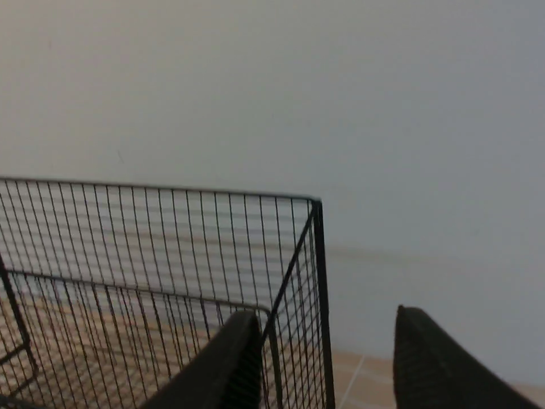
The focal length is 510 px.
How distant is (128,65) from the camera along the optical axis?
524mm

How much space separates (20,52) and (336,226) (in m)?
0.388

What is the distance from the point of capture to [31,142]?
0.621 m

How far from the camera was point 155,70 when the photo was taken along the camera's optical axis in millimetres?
513

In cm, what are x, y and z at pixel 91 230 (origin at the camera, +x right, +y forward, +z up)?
(-21.6, 63.1, -3.2)

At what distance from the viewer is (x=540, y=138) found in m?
0.397

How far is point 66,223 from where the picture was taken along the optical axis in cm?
65.3

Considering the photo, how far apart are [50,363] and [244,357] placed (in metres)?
0.583

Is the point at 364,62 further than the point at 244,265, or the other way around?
the point at 244,265

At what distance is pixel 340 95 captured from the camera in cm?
44.7

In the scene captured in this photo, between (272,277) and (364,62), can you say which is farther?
(272,277)

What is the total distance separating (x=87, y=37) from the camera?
20.94 inches

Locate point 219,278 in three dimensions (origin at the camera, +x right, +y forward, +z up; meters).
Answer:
(-0.060, 0.584, -0.084)

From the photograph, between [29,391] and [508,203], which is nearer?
[508,203]

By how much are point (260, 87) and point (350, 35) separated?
0.096 metres

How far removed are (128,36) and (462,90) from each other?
317 millimetres

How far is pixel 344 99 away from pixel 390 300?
0.209 metres

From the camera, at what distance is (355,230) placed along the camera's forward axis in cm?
49.6

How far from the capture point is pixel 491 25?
38.1 centimetres

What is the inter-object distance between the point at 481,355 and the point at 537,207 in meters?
0.170

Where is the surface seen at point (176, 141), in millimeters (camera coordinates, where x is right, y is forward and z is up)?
(-99, 537, 65)
